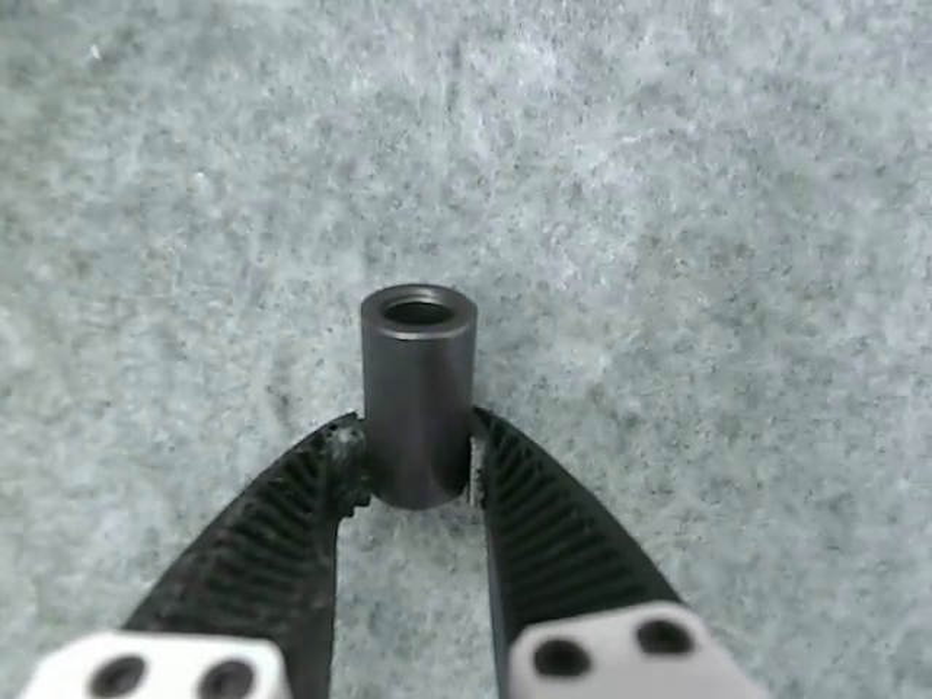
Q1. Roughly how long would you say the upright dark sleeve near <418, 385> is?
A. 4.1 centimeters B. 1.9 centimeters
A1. A

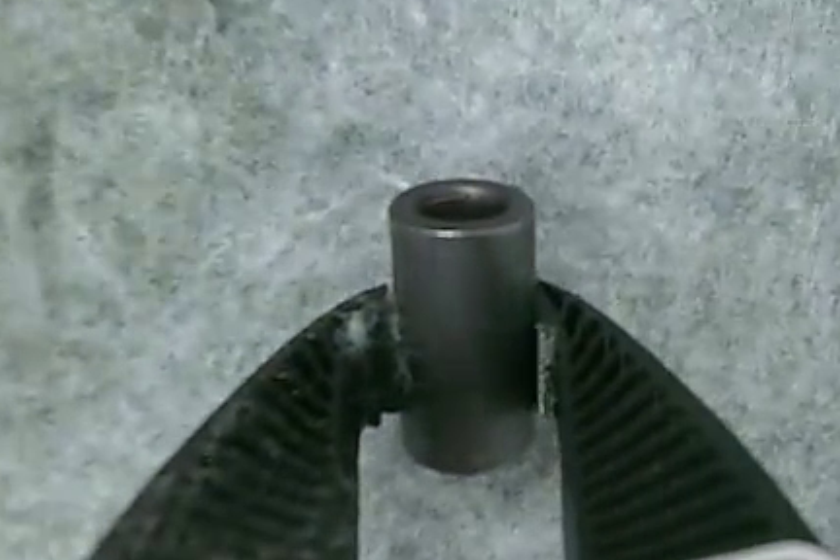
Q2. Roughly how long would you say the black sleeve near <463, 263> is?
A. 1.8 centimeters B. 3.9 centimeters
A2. B

